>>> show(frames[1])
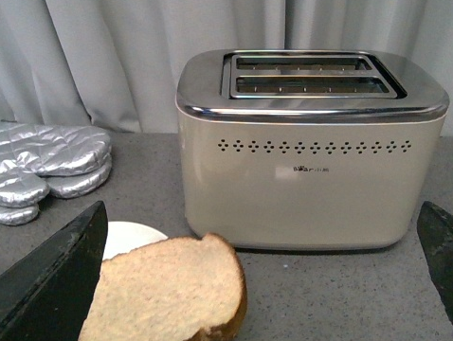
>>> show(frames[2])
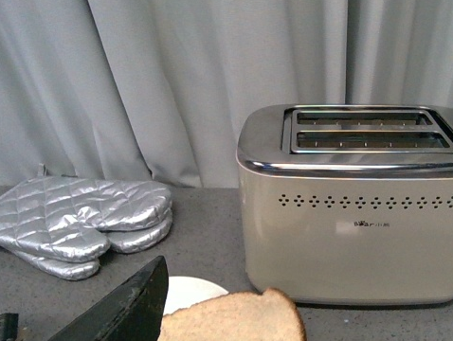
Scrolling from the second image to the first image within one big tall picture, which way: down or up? Down.
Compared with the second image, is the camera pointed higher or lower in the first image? Lower.
